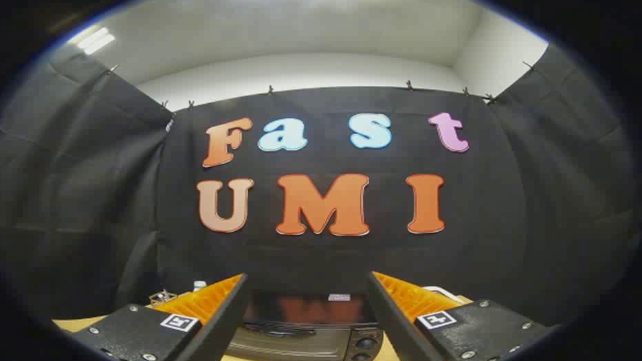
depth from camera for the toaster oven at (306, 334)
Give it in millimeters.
280 mm
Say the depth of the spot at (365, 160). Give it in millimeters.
865 mm
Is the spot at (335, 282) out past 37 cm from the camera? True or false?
true
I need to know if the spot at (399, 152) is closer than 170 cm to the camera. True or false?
true
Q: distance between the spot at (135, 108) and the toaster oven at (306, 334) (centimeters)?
123.1 cm
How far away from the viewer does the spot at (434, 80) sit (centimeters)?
158.0 cm
